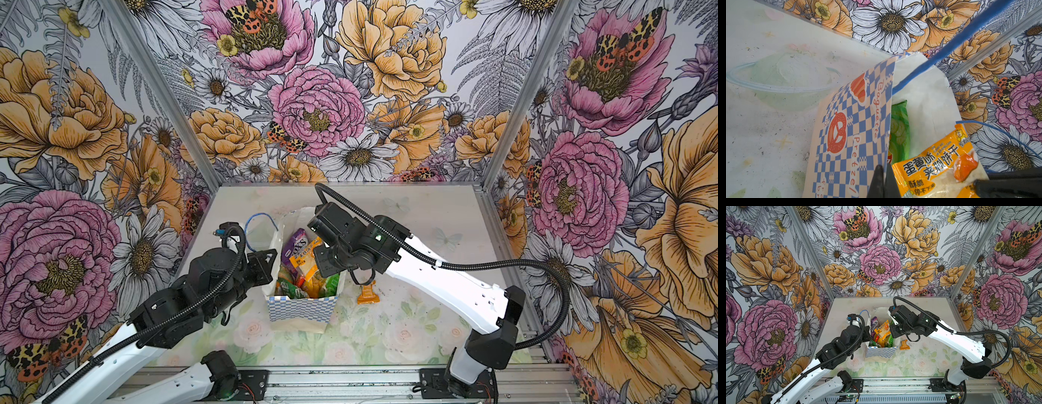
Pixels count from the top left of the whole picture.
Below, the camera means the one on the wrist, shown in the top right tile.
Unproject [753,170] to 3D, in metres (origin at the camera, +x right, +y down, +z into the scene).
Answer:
(-0.262, 0.133, 0.258)

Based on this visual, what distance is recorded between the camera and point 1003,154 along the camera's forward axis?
621mm

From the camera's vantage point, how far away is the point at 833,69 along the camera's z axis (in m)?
0.46

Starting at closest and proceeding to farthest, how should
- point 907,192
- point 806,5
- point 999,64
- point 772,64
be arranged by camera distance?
point 907,192, point 772,64, point 806,5, point 999,64

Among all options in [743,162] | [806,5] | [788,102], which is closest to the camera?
[743,162]

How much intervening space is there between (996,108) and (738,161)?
97.3 centimetres

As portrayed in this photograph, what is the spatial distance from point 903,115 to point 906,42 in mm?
474

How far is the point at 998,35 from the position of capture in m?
0.69

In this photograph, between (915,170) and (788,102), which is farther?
(788,102)

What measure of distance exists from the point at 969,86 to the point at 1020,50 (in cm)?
26.6

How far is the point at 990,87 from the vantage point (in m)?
0.71

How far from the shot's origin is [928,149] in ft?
0.48

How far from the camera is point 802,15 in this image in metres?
0.52

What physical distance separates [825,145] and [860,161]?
0.282 feet

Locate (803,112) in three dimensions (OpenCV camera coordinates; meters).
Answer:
(-0.219, 0.034, 0.351)

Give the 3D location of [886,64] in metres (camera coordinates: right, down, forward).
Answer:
(0.002, -0.029, 0.118)

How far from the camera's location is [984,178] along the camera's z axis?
139 millimetres

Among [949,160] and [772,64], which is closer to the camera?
[949,160]

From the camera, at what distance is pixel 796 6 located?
49.5cm

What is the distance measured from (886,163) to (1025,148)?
0.79 m

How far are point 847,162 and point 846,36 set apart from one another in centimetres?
57.8

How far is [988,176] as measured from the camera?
0.14 m

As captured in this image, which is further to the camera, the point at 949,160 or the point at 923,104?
the point at 923,104
